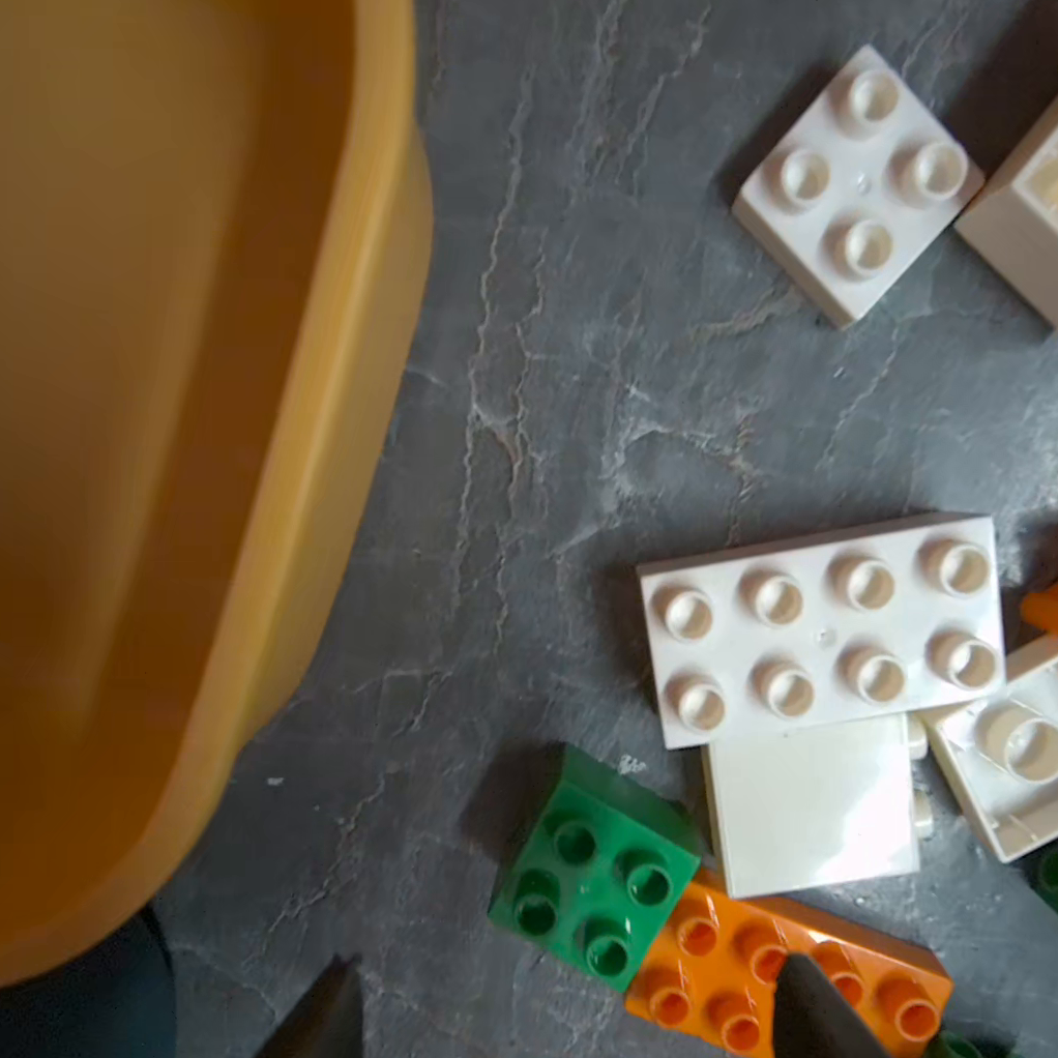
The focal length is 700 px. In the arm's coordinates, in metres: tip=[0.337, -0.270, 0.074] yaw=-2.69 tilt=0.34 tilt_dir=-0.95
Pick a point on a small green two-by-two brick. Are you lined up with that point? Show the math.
Small green two-by-two brick: pixel (593, 871)
Where the gripper would land: (581, 851)
Offset right in the picture ≈ 0.002 m
Offset up in the picture ≈ -0.004 m
Picture right, in the arm's axes = (cos(yaw), sin(yaw)) = (cos(-2.69), sin(-2.69)) = (-0.900, -0.436)
Picture up, in the arm's axes = (-sin(yaw), cos(yaw)) = (0.436, -0.900)
Move = offset right * picture right + offset up * picture up = 0.002 * (-0.900, -0.436) + (-0.004) * (0.436, -0.900) = (-0.004, 0.003) m
Goal = tip + move = (0.337, -0.270) + (-0.004, 0.003) = (0.333, -0.267) m
Distance to move = sqrt((-0.004)^2 + 0.003^2) = 0.005 m
Lined up (within 0.02 m)? 0.005 < 0.02, so yes
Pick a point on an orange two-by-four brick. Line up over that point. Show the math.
Orange two-by-four brick: pixel (712, 988)
Where the gripper would land: (581, 851)
Offset right in the picture ≈ 0.027 m
Offset up in the picture ≈ -0.035 m
Picture right, in the arm's axes = (cos(yaw), sin(yaw)) = (cos(-2.69), sin(-2.69)) = (-0.900, -0.436)
Picture up, in the arm's axes = (-sin(yaw), cos(yaw)) = (0.436, -0.900)
Move = offset right * picture right + offset up * picture up = 0.027 * (-0.900, -0.436) + (-0.035) * (0.436, -0.900) = (-0.040, 0.020) m
Goal = tip + move = (0.337, -0.270) + (-0.040, 0.020) = (0.297, -0.250) m
Distance to move = sqrt((-0.040)^2 + 0.020^2) = 0.045 m
Lined up before moving (within 0.02 m)? 0.045 >= 0.02, so no
